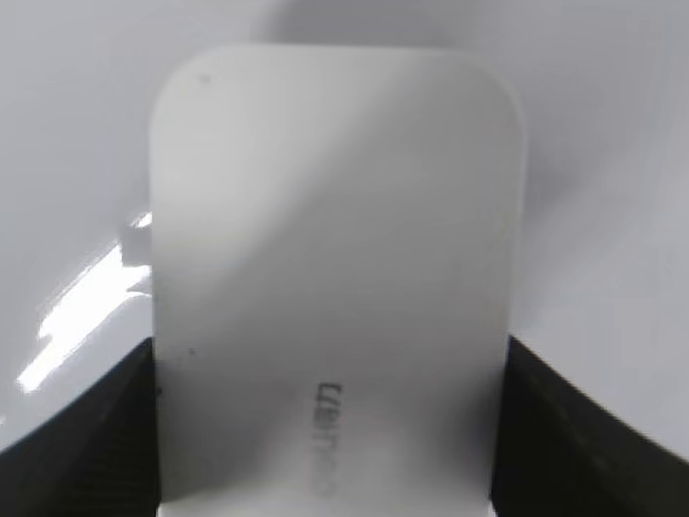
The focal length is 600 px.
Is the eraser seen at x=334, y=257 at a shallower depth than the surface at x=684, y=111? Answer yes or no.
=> Yes.
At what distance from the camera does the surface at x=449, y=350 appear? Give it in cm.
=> 10.5 centimetres.
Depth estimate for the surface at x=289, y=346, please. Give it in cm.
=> 10.4 centimetres.
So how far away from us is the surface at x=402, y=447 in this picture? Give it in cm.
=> 10.9 centimetres.
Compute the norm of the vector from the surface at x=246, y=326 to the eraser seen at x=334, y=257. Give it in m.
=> 0.020 metres.
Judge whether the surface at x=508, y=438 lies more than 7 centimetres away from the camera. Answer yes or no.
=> Yes.
